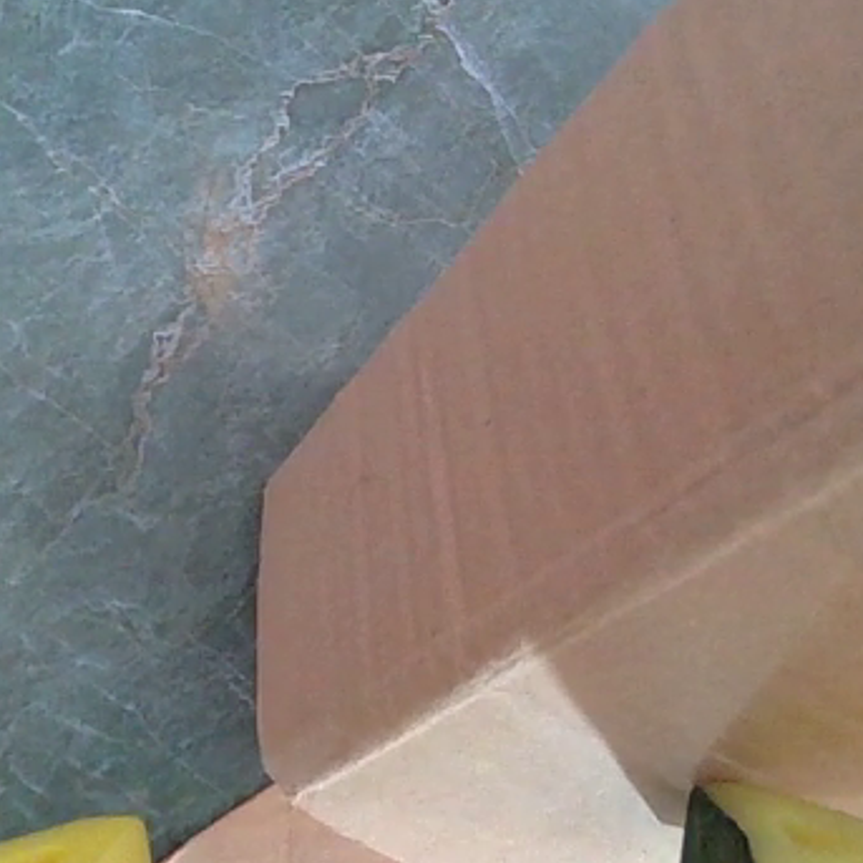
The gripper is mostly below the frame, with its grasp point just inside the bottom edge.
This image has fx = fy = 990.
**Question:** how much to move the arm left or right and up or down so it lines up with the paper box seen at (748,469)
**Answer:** right by 21 mm, up by 45 mm

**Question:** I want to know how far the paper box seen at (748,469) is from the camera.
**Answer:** 63 mm

